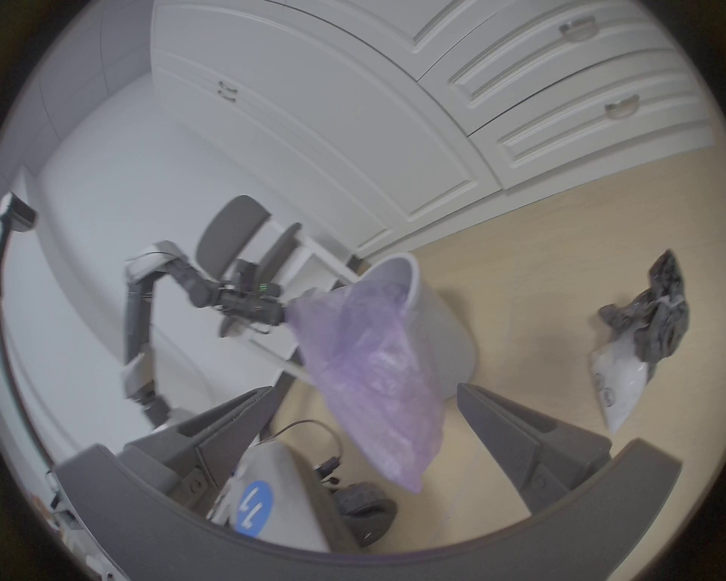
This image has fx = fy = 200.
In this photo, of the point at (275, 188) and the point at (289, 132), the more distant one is the point at (275, 188).
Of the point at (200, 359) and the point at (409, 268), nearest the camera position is the point at (409, 268).
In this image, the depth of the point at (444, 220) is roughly 649 mm.
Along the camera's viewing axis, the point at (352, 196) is 742 mm out.
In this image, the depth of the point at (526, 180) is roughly 378 mm.
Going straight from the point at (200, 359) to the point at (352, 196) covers 1088 mm.
